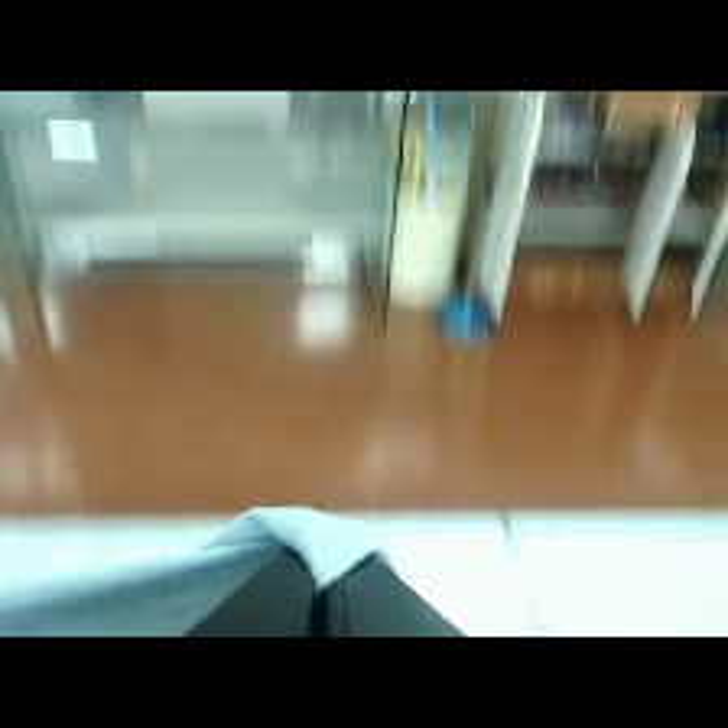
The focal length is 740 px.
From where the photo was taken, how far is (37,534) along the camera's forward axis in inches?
34.28

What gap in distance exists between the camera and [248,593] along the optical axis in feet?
0.487

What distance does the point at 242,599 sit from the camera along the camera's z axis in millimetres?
148

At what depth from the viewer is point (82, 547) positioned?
85.8cm
